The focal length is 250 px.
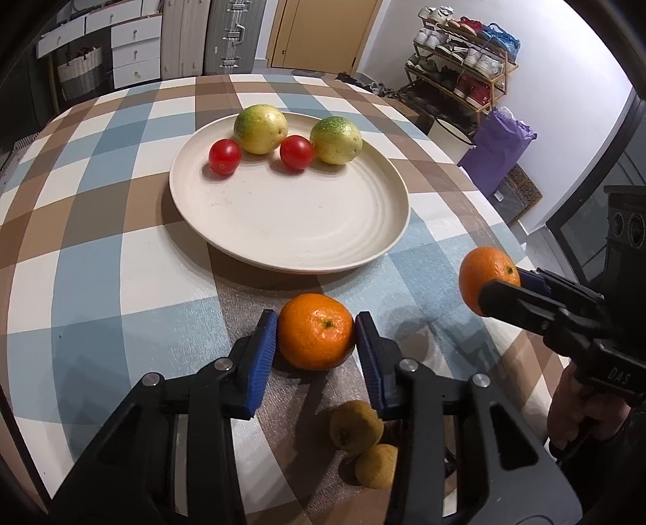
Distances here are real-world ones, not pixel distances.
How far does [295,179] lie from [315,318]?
147mm

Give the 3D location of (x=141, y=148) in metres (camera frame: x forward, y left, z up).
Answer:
(0.206, 0.192, 0.115)

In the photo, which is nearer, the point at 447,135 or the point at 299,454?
the point at 299,454

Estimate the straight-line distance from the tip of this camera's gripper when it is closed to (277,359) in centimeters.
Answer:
3.6

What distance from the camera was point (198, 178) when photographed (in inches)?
7.57

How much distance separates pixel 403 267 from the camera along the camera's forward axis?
20.2cm

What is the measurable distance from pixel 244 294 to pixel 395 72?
8.655ft

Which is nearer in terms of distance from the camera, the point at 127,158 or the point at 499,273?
the point at 499,273

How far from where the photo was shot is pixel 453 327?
180 millimetres

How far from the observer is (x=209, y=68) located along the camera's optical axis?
4.139 feet

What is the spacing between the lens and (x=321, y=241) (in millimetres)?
191

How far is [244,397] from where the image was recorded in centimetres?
6.6

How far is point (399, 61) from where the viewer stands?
1791 millimetres

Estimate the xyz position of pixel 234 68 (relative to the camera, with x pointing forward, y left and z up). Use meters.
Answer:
(1.344, 0.587, 1.324)

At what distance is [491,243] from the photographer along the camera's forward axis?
27.1 cm

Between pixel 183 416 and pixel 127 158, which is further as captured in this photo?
pixel 127 158

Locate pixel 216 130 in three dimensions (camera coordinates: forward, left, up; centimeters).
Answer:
(21.4, 10.1, 12.4)

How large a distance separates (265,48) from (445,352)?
264.2cm

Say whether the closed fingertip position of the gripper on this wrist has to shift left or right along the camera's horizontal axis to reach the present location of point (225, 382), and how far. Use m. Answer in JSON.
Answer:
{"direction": "left", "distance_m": 0.030}

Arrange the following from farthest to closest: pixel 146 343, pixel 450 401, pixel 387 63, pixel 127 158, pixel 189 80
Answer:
pixel 387 63 → pixel 189 80 → pixel 127 158 → pixel 146 343 → pixel 450 401

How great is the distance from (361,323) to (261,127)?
18.1cm

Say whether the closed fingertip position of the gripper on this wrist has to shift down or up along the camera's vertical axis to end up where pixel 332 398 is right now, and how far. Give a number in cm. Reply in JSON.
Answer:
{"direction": "down", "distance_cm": 5.2}

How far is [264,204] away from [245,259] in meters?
0.075

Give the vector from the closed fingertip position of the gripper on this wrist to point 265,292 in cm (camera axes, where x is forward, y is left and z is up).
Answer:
(2.8, 3.3, 0.9)

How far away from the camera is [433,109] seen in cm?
131.8

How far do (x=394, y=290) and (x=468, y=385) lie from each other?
0.125m

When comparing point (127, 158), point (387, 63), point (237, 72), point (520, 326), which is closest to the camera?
point (520, 326)
